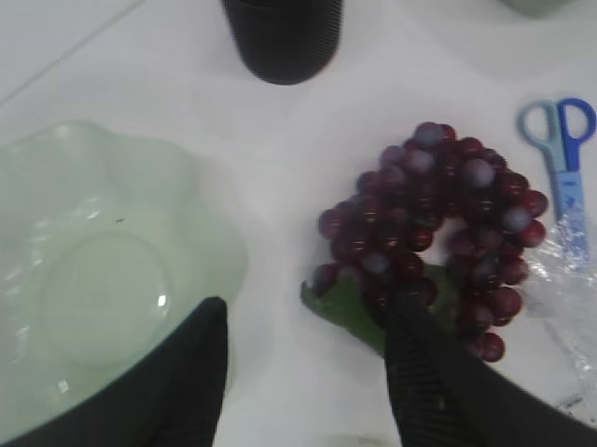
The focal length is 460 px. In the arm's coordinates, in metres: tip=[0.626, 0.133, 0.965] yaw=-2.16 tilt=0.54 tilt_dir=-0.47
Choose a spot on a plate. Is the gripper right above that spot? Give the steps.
Plate: pixel (115, 246)
Spot straight below the gripper: (321, 306)
Error right in the image ≈ -0.150 m
Error up in the image ≈ 0.038 m
Image right, in the arm's axes = (cos(yaw), sin(yaw)) = (cos(-2.16), sin(-2.16)) = (-0.556, -0.831)
Image up, in the arm's axes = (-sin(yaw), cos(yaw)) = (0.831, -0.556)
Move = error right × image right + error up × image up = -0.150 × (-0.556, -0.831) + 0.038 × (0.831, -0.556) = (0.115, 0.104) m
Target = tip + move = (0.626, 0.133) + (0.115, 0.104) = (0.741, 0.237) m
Distance to move = √(0.115² + 0.104²) = 0.155 m
Lined up (within 0.02 m)? 0.155 ≥ 0.02, so no
